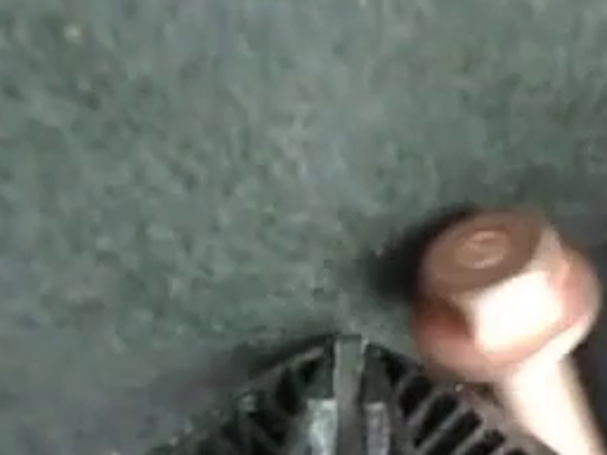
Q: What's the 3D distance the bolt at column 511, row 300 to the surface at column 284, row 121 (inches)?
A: 1.4 inches or so.
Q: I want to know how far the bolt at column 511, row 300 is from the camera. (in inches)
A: Looks like 4.9 inches.
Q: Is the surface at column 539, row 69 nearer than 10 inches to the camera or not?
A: yes
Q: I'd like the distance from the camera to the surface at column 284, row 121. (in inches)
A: Its depth is about 5.1 inches.
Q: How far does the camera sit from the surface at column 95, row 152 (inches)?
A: The camera is 5.0 inches from the surface at column 95, row 152.
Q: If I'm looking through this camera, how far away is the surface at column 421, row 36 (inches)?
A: It's 5.0 inches away.
